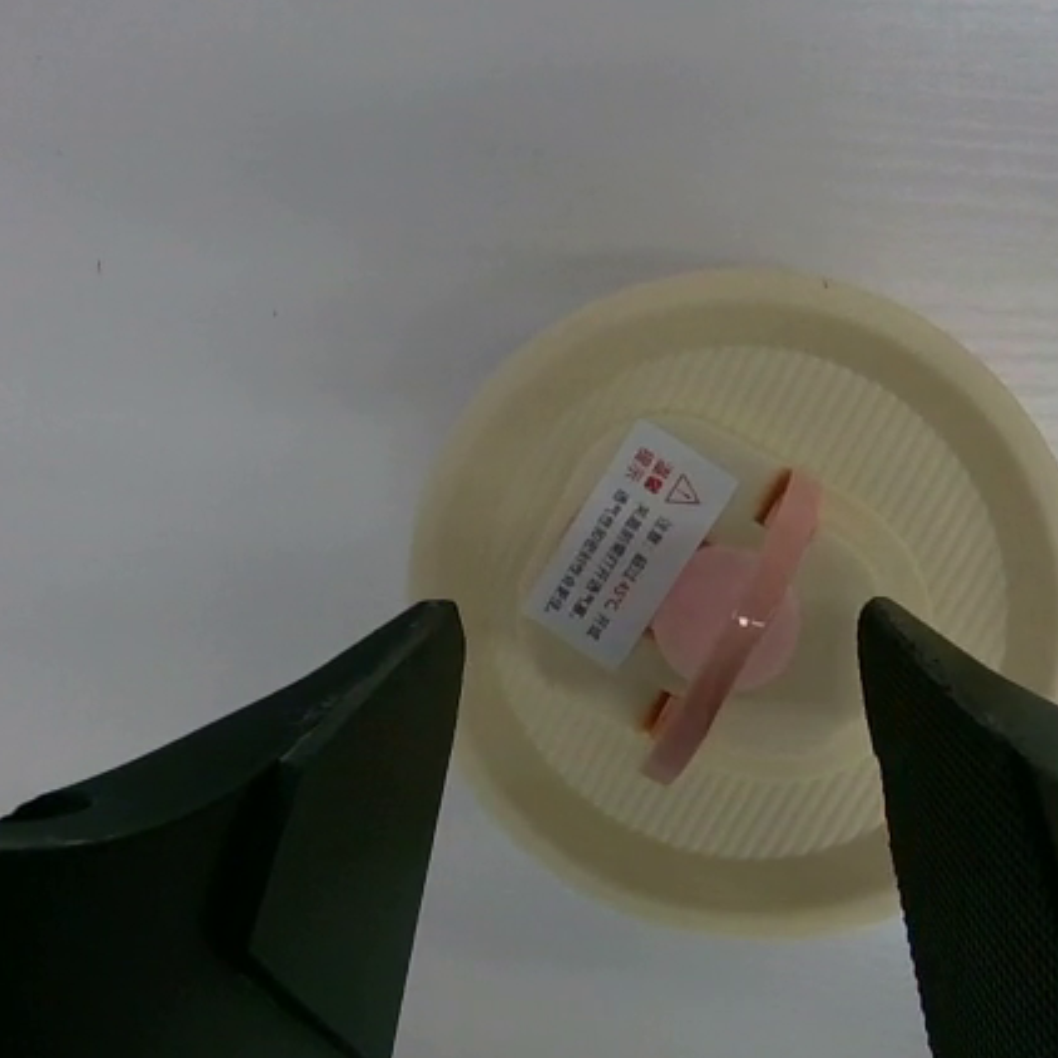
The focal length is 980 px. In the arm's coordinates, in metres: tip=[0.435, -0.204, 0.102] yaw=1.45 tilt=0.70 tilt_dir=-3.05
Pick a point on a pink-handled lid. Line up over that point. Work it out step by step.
Pink-handled lid: pixel (748, 600)
Where the gripper would land: (669, 600)
Gap right in the picture ≈ 0.014 m
Gap up in the picture ≈ 0.001 m
Picture right, in the arm's axes = (cos(yaw), sin(yaw)) = (cos(1.45), sin(1.45)) = (0.121, 0.993)
Picture up, in the arm's axes = (-sin(yaw), cos(yaw)) = (-0.993, 0.121)
Move = gap right × picture right + gap up × picture up = 0.014 × (0.121, 0.993) + 0.001 × (-0.993, 0.121) = (0.001, 0.014) m
Target = tip + move = (0.435, -0.204) + (0.001, 0.014) = (0.436, -0.190) m
Distance to move = √(0.001² + 0.014²) = 0.014 m
Lined up already (within 0.02 m)? 0.014 < 0.02, so yes
